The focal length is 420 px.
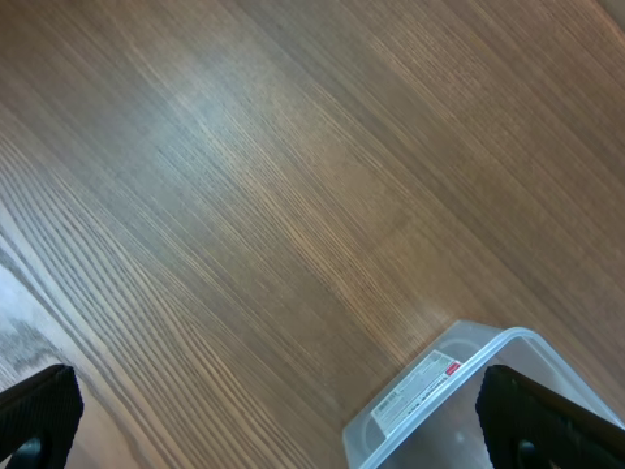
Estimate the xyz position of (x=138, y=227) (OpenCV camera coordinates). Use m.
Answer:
(-0.163, -0.007, 0.385)

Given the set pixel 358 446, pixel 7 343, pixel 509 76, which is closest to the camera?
pixel 358 446

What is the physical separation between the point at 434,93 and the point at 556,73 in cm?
12.6

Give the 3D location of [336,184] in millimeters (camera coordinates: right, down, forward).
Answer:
(22, -48, 406)

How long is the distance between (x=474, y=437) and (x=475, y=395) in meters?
0.040

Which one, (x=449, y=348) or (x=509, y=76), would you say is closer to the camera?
(x=449, y=348)

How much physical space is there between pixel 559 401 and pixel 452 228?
0.354 metres

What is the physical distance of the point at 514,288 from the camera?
0.421 m

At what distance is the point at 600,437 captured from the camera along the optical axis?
66 mm

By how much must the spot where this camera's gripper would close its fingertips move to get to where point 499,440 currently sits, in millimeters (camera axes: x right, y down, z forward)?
(47, 10, -4)

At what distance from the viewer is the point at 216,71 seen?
397 millimetres

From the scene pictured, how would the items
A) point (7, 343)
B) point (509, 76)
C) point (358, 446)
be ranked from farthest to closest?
point (509, 76) > point (7, 343) > point (358, 446)

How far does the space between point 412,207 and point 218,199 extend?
185mm

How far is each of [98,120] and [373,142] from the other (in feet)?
0.857

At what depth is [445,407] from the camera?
1.348 ft

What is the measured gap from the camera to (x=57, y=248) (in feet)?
1.236

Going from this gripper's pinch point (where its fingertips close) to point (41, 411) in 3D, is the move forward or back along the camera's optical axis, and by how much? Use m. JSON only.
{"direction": "back", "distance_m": 0.018}

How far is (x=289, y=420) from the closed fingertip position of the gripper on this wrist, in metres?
0.332

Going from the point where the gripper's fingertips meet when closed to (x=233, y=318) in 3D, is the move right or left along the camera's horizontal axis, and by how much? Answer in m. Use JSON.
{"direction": "left", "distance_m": 0.067}

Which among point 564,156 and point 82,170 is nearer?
point 82,170

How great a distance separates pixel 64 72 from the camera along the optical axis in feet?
1.252

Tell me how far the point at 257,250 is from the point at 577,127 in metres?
0.338

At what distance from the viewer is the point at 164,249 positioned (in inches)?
15.24

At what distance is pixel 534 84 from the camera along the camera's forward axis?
42.9 centimetres

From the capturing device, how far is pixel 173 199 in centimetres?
38.9

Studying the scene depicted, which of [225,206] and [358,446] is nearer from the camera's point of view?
[358,446]

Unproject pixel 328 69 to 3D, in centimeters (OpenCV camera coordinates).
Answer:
(1.5, -15.9, 40.9)
